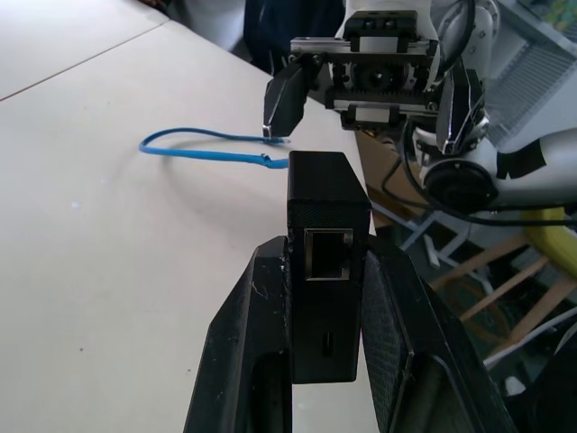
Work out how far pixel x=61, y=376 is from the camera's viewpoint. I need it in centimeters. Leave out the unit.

18.0

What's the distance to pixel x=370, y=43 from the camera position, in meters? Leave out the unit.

0.178

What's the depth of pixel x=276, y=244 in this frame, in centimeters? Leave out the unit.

8.8

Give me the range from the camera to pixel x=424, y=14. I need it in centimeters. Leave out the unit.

17.9

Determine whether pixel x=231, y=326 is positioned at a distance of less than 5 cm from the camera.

no

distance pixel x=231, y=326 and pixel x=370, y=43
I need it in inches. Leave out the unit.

6.4

